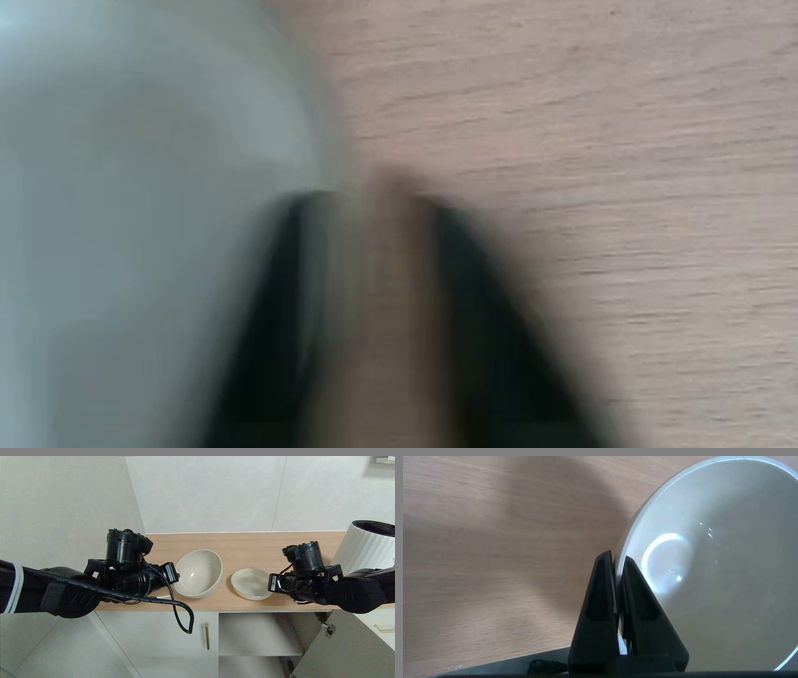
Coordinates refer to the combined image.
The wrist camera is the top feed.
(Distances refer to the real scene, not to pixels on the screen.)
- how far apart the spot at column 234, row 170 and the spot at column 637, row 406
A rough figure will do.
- 9 centimeters
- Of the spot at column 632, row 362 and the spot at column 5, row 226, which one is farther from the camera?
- The spot at column 5, row 226
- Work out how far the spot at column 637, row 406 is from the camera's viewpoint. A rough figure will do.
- 13 centimeters
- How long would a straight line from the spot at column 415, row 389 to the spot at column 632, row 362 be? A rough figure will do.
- 4 centimeters
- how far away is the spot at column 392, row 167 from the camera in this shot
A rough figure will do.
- 14 centimeters
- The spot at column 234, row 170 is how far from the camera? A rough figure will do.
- 15 centimeters
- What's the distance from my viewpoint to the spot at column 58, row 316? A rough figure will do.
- 15 centimeters
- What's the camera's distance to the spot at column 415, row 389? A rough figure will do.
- 13 centimeters
